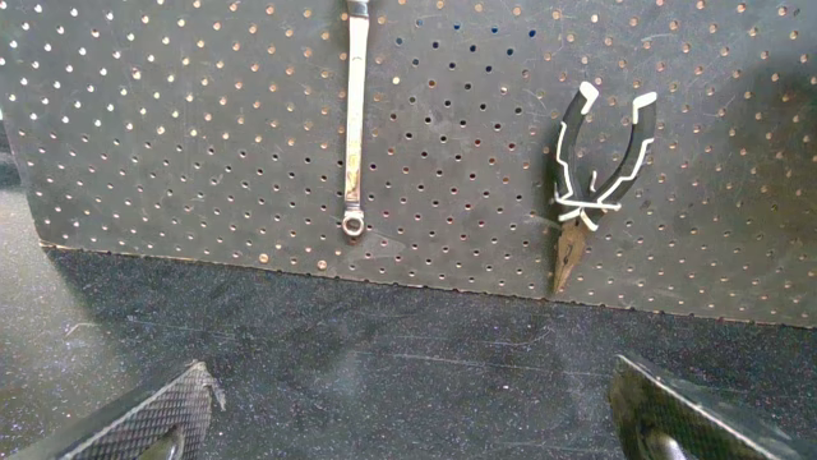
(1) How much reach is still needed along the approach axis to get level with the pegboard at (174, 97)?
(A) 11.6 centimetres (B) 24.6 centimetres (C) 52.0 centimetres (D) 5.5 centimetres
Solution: (B)
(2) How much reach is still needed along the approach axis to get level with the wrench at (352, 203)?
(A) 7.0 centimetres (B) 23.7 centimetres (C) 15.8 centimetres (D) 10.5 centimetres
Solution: (B)
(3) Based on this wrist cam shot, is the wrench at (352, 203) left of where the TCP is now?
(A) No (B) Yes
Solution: (B)
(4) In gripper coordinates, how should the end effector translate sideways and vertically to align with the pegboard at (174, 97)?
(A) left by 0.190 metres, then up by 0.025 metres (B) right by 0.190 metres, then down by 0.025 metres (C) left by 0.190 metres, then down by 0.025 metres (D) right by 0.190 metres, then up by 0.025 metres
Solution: (A)
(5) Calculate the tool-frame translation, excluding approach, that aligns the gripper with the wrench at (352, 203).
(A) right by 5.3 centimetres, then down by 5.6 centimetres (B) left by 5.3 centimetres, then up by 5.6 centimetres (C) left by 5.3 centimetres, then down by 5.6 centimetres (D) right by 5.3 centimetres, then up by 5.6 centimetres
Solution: (C)
